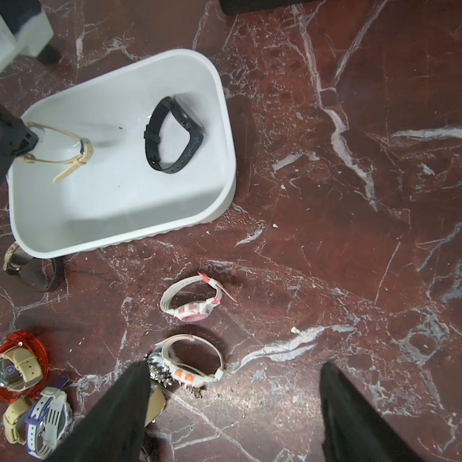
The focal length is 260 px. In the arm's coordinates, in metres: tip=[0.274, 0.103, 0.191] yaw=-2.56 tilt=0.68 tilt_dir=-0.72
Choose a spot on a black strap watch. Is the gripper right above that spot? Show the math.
Black strap watch: at (168, 106)
Where the gripper would land: (266, 315)
Error right in the image ≈ -0.104 m
Error up in the image ≈ 0.211 m
Image right, in the arm's axes = (cos(yaw), sin(yaw)) = (cos(-2.56), sin(-2.56)) = (-0.836, -0.549)
Image up, in the arm's axes = (-sin(yaw), cos(yaw)) = (0.549, -0.836)
Move = error right · image right + error up · image up = -0.104 · (-0.836, -0.549) + 0.211 · (0.549, -0.836) = (0.203, -0.119) m
Target = tip + move = (0.274, 0.103) + (0.203, -0.119) = (0.477, -0.016) m
Length of the move = √(0.203² + (-0.119)²) = 0.235 m
Lined up (within 0.02 m)? 0.235 ≥ 0.02, so no
